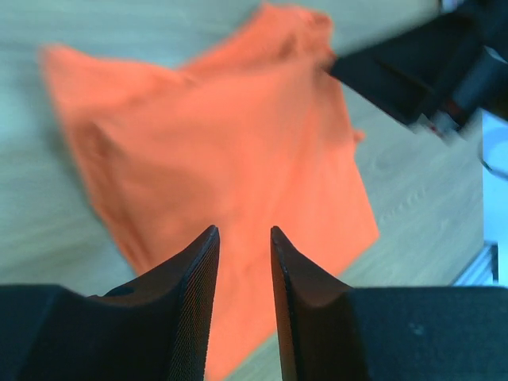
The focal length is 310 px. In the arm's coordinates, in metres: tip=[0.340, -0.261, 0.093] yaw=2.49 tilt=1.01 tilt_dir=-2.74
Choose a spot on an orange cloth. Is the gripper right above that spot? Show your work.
Orange cloth: pixel (236, 140)
Spot straight below the gripper: (191, 221)
Gap right in the picture ≈ 0.028 m
Gap up in the picture ≈ 0.051 m
Picture right, in the arm's axes = (cos(yaw), sin(yaw)) = (cos(2.49), sin(2.49)) = (-0.795, 0.606)
Picture up, in the arm's axes = (-sin(yaw), cos(yaw)) = (-0.606, -0.795)
Move = gap right · picture right + gap up · picture up = 0.028 · (-0.795, 0.606) + 0.051 · (-0.606, -0.795) = (-0.053, -0.024) m
New position = tip + move = (0.340, -0.261) + (-0.053, -0.024) = (0.287, -0.285) m
Distance to move = √((-0.053)² + (-0.024)²) = 0.058 m
Lined up (within 0.02 m)? 0.058 ≥ 0.02, so no
